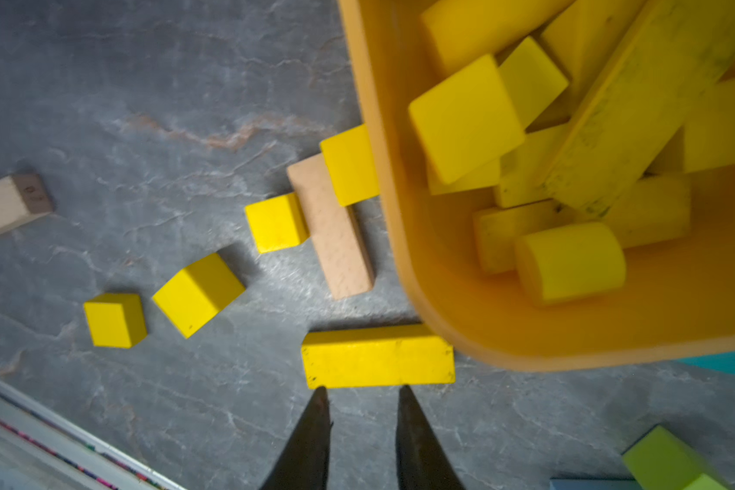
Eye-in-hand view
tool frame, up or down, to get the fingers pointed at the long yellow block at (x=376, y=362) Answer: It's down in the gripper's frame.
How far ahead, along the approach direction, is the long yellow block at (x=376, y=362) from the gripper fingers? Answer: 63 mm in the pointing direction.
